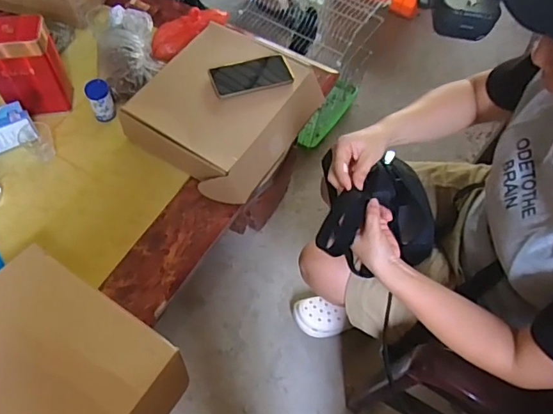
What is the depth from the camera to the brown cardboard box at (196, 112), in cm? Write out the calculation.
Edge pixels: (303, 64), (203, 195)
Actual span across the view ≈ 34.0 cm
Apparent span = √((303 − 203)² + (195 − 64)²) = 165 px
Focal length ≈ 470 px
Depth = focal length × actual span ÷ apparent span = 470 × 34.0 ÷ 165 = 96.8 cm
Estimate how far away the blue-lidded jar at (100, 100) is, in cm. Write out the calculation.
Edge pixels: (93, 78), (110, 121)
Actual span across the view ≈ 9.9 cm
Apparent span = √((110 − 93)² + (121 − 78)²) = 46 px
Depth = focal length × actual span ÷ apparent span = 470 × 9.9 ÷ 46 = 101.2 cm
